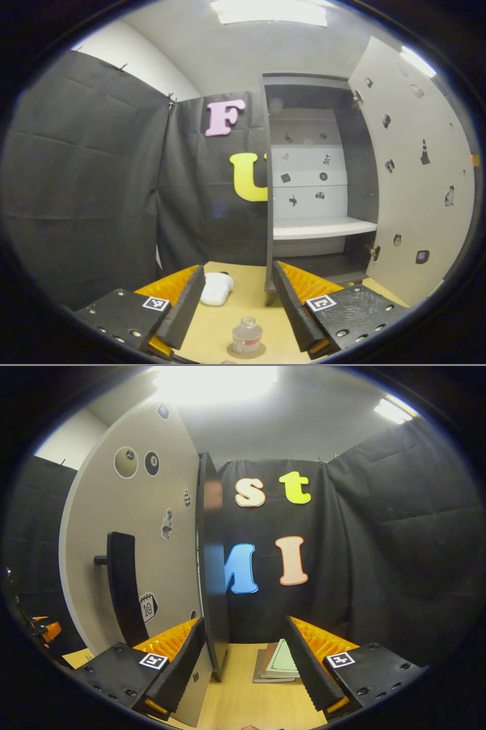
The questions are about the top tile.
1. Please determine how far apart the point at (217, 66) and the point at (285, 116) are. [mm] Leave out the unit.
2168
2. Please determine how far apart the point at (193, 227) and the point at (228, 300) are. [mm] Leave out the unit.
608
3. Please determine how far apart the point at (339, 263) and the point at (170, 129) are. [mm] Leave out the unit.
1435
4. What distance is the point at (193, 227) from the camera at? [mm] Leave out the unit.
1009
5. Where along the depth axis is the point at (339, 263), counting from the camera? [mm] Leave out the unit.
504
